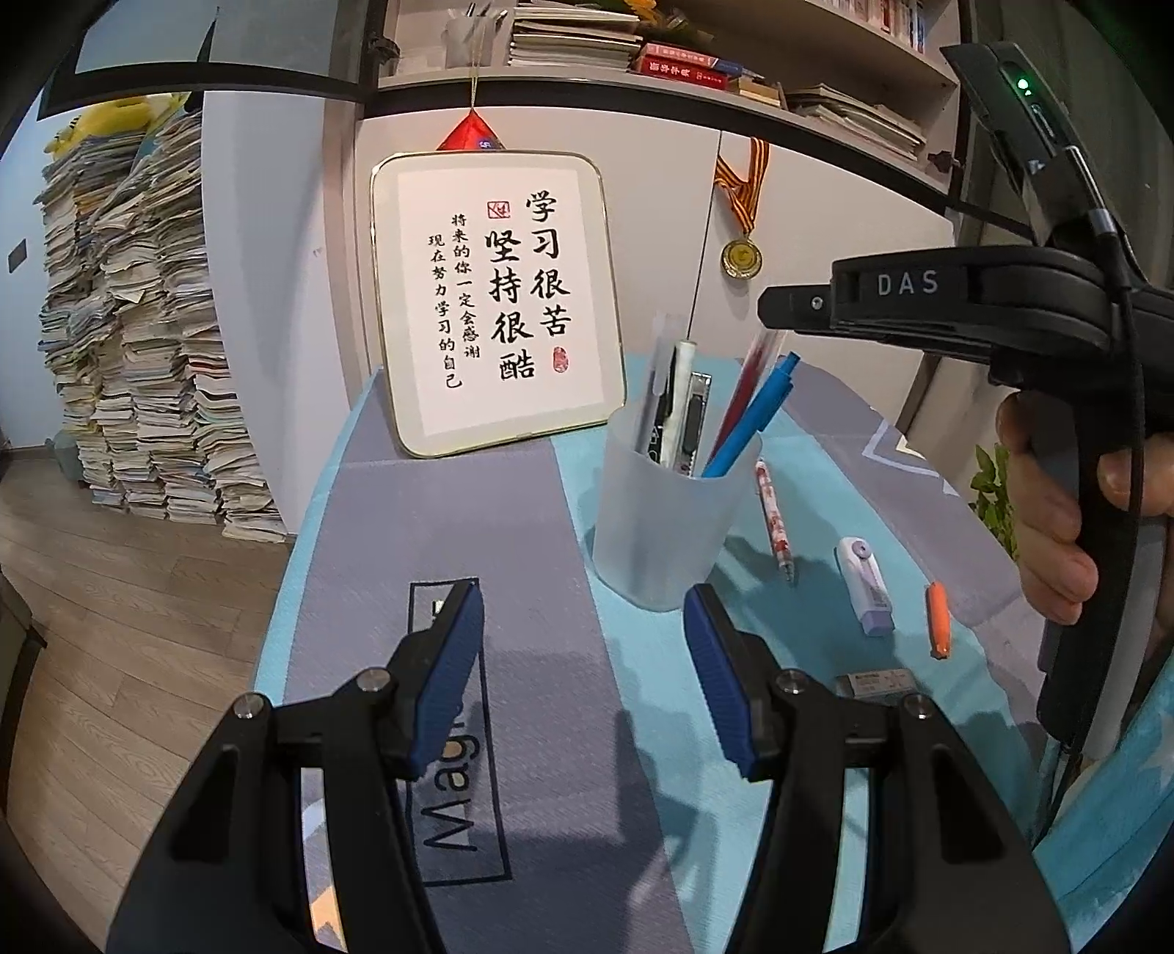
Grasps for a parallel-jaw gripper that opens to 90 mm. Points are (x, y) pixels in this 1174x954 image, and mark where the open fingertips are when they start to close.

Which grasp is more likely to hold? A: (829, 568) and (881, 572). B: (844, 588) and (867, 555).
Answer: A

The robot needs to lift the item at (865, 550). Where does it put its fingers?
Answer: [[827, 585], [892, 582]]

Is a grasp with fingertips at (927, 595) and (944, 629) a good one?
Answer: No

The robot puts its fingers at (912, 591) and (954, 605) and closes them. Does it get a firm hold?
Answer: Yes

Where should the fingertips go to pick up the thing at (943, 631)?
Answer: [[919, 613], [954, 627]]

